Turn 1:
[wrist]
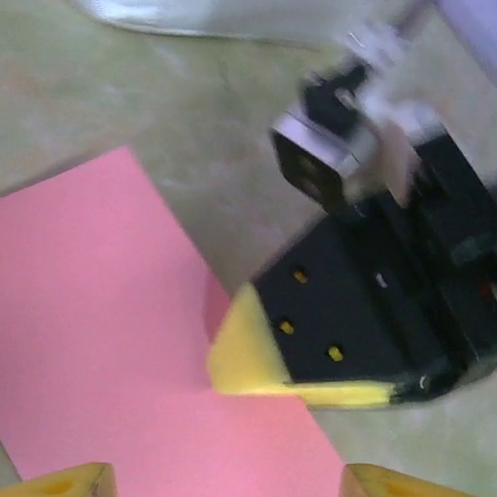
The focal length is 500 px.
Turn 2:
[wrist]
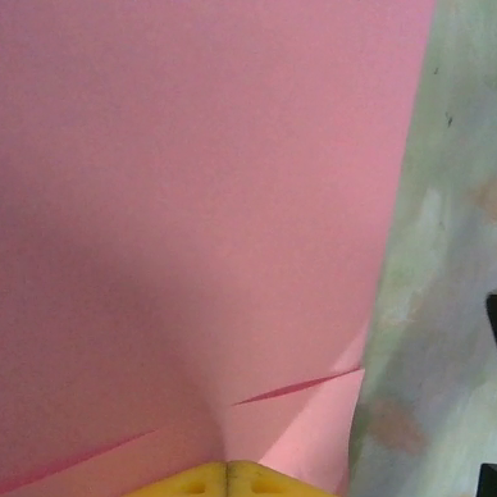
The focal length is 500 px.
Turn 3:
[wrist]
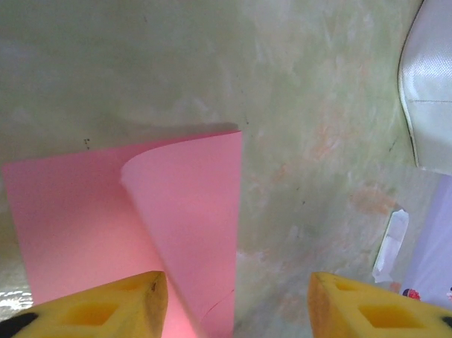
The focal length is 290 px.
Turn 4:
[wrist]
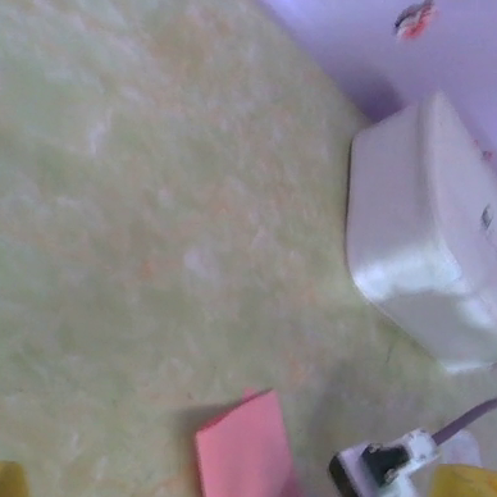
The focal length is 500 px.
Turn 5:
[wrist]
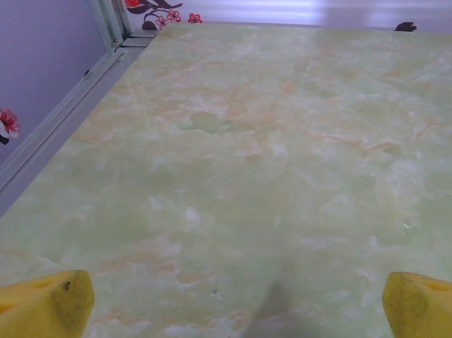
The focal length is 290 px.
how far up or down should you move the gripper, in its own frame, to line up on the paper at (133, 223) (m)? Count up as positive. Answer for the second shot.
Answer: +0.048
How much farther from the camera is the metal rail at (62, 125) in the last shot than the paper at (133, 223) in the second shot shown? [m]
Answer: 0.220
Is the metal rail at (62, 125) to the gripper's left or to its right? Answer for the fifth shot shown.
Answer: left
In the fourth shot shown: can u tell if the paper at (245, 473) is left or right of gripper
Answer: right
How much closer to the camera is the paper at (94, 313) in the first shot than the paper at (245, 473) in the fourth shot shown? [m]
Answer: 0.098
